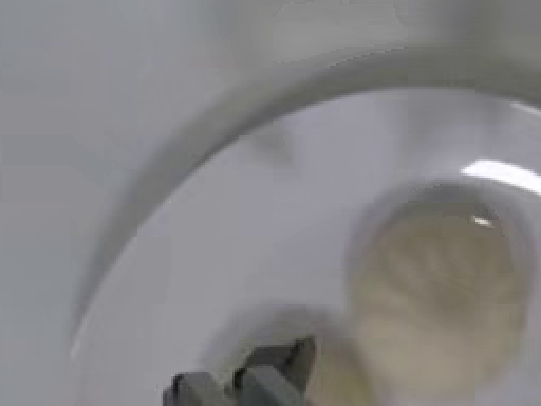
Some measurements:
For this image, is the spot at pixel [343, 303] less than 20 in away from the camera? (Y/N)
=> Y.
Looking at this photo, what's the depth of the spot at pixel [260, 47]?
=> 13 in from the camera.
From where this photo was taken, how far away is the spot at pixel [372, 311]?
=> Maybe 12 in.
